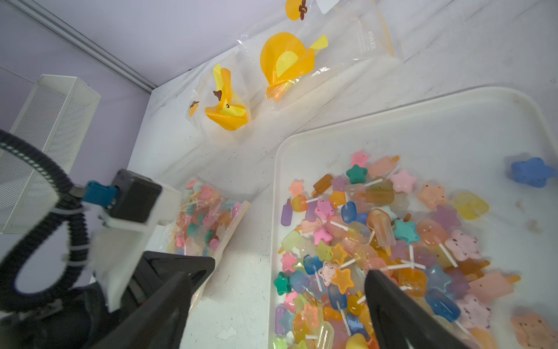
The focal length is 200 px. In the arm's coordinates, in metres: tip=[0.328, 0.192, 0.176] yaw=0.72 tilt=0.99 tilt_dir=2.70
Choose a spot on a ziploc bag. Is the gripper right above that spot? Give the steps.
Ziploc bag: at (301, 45)
Going straight down, the gripper lands at: (343, 272)
Offset right in the image ~ -0.020 m
Offset up in the image ~ 0.299 m
Image right, in the arm's axes = (cos(yaw), sin(yaw)) = (cos(0.72), sin(0.72)) = (0.752, 0.659)
Image up, in the arm's axes = (-sin(yaw), cos(yaw)) = (-0.659, 0.752)
Move = offset right * image right + offset up * image up = -0.020 * (0.752, 0.659) + 0.299 * (-0.659, 0.752) = (-0.212, 0.212) m
New position = tip + move = (0.328, 0.192) + (-0.212, 0.212) = (0.116, 0.404) m
Distance to move = sqrt((-0.212)**2 + 0.212**2) = 0.300 m
Lined up (within 0.02 m)? 0.300 >= 0.02, so no
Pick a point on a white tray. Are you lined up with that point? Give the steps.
White tray: at (458, 137)
Going straight down, the gripper lands at: (343, 272)
Offset right in the image ~ 0.127 m
Offset up in the image ~ 0.120 m
Image right, in the arm's axes = (cos(yaw), sin(yaw)) = (cos(0.72), sin(0.72)) = (0.752, 0.659)
Image up, in the arm's axes = (-sin(yaw), cos(yaw)) = (-0.659, 0.752)
Move = offset right * image right + offset up * image up = 0.127 * (0.752, 0.659) + 0.120 * (-0.659, 0.752) = (0.016, 0.174) m
New position = tip + move = (0.328, 0.192) + (0.016, 0.174) = (0.344, 0.366) m
Distance to move = sqrt(0.016**2 + 0.174**2) = 0.175 m
Lined up (within 0.02 m)? 0.175 >= 0.02, so no
